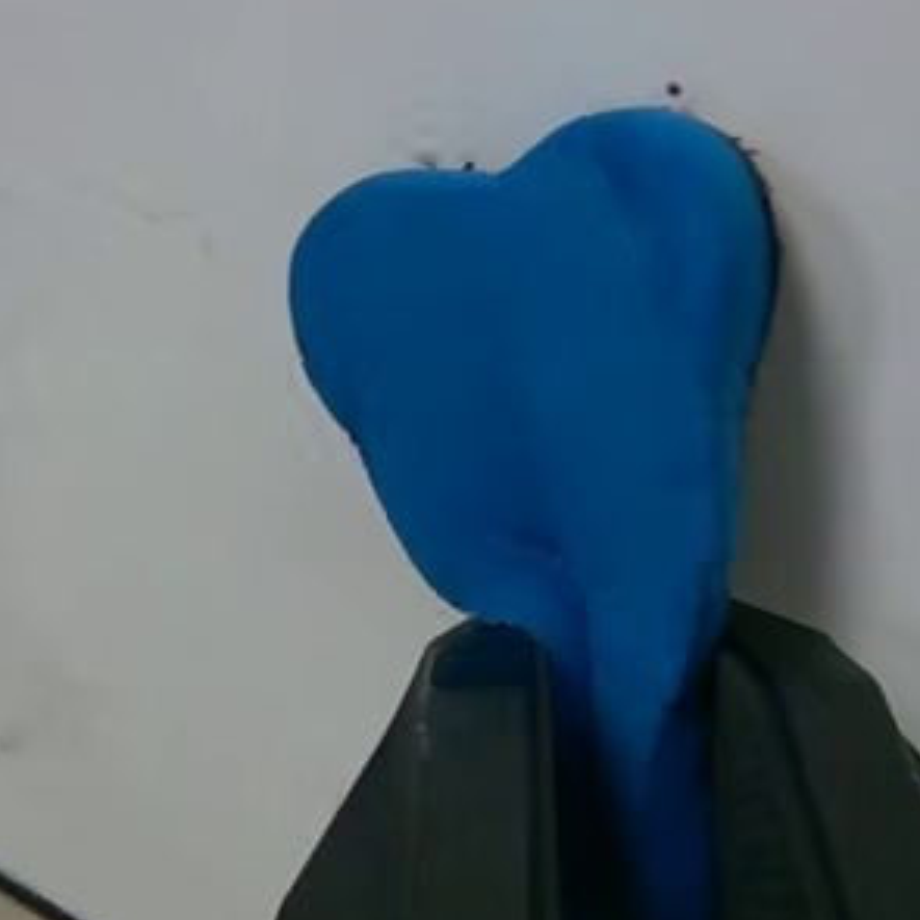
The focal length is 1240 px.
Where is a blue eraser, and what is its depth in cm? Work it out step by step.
Pixel: (531, 341)
Edge pixels: (505, 173), (713, 914)
Size in the image = sqrt((713 - 505)**2 + (914 - 173)**2) = 770 px
Real size ~ 5.6 cm
Distance = focal length * real size / size in the image = 1240 * 5.6 / 770 = 9.0 cm
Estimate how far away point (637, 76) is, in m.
0.092
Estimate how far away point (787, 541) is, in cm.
10.3
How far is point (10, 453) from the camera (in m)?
0.136
